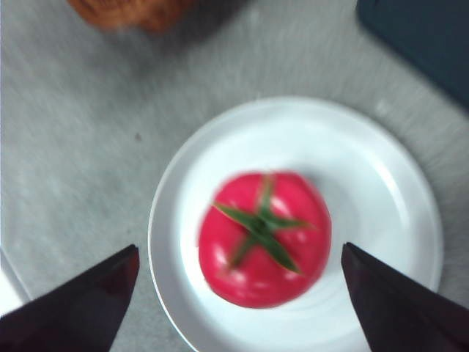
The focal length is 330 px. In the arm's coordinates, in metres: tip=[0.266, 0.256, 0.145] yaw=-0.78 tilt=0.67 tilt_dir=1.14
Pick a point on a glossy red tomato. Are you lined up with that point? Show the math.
Glossy red tomato: at (264, 238)
Spot straight below the gripper: (267, 256)
Offset right in the image ≈ -0.001 m
Offset up in the image ≈ 0.010 m
Image right, in the arm's axes = (cos(yaw), sin(yaw)) = (cos(-0.78), sin(-0.78)) = (0.711, -0.703)
Image up, in the arm's axes = (-sin(yaw), cos(yaw)) = (0.703, 0.711)
Move = offset right × image right + offset up × image up = -0.001 × (0.711, -0.703) + 0.010 × (0.703, 0.711) = (0.006, 0.008) m
New position = tip + move = (0.266, 0.256) + (0.006, 0.008) = (0.272, 0.264) m
Distance to move = √(0.006² + 0.008²) = 0.010 m
Lined up (within 0.02 m)? 0.010 < 0.02, so yes
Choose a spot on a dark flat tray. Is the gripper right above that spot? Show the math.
Dark flat tray: at (425, 37)
Spot straight below the gripper: (267, 256)
Offset right in the image ≈ 0.103 m
Offset up in the image ≈ 0.148 m
Image right, in the arm's axes = (cos(yaw), sin(yaw)) = (cos(-0.78), sin(-0.78)) = (0.711, -0.703)
Image up, in the arm's axes = (-sin(yaw), cos(yaw)) = (0.703, 0.711)
Move = offset right × image right + offset up × image up = 0.103 × (0.711, -0.703) + 0.148 × (0.703, 0.711) = (0.177, 0.033) m
New position = tip + move = (0.266, 0.256) + (0.177, 0.033) = (0.443, 0.289) m
Distance to move = √(0.177² + 0.033²) = 0.180 m
Lined up (within 0.02 m)? 0.180 ≥ 0.02, so no
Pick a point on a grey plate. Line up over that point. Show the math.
Grey plate: at (388, 183)
Spot straight below the gripper: (267, 256)
Offset right in the image ≈ 0.070 m
Offset up in the image ≈ 0.047 m
Image right, in the arm's axes = (cos(yaw), sin(yaw)) = (cos(-0.78), sin(-0.78)) = (0.711, -0.703)
Image up, in the arm's axes = (-sin(yaw), cos(yaw)) = (0.703, 0.711)
Move = offset right × image right + offset up × image up = 0.070 × (0.711, -0.703) + 0.047 × (0.703, 0.711) = (0.083, -0.016) m
New position = tip + move = (0.266, 0.256) + (0.083, -0.016) = (0.349, 0.240) m
Distance to move = √(0.083² + (-0.016)²) = 0.085 m
Lined up already (within 0.02 m)? 0.085 ≥ 0.02, so no
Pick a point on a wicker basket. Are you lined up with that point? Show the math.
Wicker basket: at (132, 11)
Spot straight below the gripper: (267, 256)
Offset right in the image ≈ -0.087 m
Offset up in the image ≈ 0.159 m
Image right, in the arm's axes = (cos(yaw), sin(yaw)) = (cos(-0.78), sin(-0.78)) = (0.711, -0.703)
Image up, in the arm's axes = (-sin(yaw), cos(yaw)) = (0.703, 0.711)
Move = offset right × image right + offset up × image up = -0.087 × (0.711, -0.703) + 0.159 × (0.703, 0.711) = (0.050, 0.174) m
New position = tip + move = (0.266, 0.256) + (0.050, 0.174) = (0.316, 0.430) m
Distance to move = √(0.050² + 0.174²) = 0.181 m
Lined up (within 0.02 m)? 0.181 ≥ 0.02, so no
